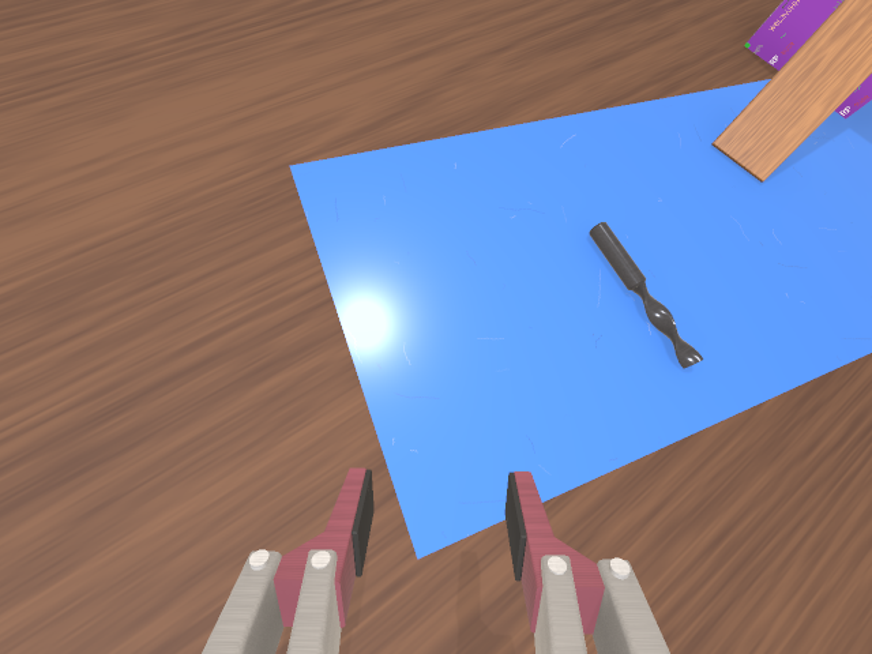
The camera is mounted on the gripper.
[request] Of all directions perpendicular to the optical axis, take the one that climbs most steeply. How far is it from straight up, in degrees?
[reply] 68
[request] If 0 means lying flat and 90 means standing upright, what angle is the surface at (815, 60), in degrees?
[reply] 40
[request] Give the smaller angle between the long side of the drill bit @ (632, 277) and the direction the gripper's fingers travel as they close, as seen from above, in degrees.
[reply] 59
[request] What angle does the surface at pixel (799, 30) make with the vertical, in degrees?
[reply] 0
